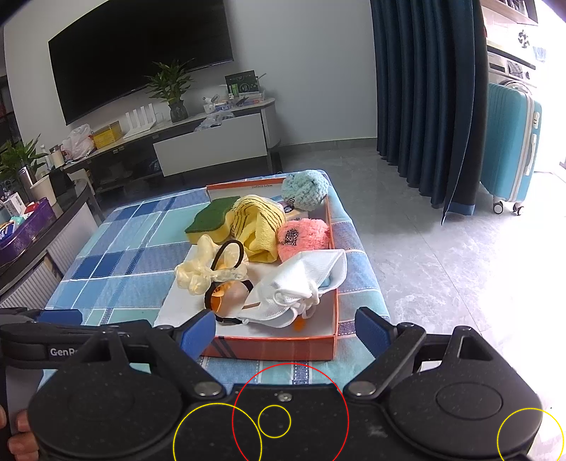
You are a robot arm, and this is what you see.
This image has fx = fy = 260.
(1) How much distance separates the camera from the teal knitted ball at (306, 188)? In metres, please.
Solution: 0.386 m
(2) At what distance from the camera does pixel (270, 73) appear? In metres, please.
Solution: 1.405 m
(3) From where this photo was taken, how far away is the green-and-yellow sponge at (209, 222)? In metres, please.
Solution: 0.424 m
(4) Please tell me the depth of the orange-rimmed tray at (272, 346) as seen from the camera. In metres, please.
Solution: 0.239 m
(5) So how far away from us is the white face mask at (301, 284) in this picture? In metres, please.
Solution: 0.255 m
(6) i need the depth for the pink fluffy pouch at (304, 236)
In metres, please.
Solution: 0.321 m
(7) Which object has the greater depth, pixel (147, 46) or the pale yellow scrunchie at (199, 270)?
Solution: Pixel (147, 46)
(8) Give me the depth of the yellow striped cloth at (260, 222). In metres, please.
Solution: 0.337 m
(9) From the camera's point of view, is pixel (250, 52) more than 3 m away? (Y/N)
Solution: N
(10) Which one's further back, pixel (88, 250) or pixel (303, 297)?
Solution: Pixel (88, 250)
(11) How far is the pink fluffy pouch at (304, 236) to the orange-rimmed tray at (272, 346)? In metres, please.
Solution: 0.139 m
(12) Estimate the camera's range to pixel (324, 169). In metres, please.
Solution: 1.531 m
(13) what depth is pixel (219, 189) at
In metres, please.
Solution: 0.491 m
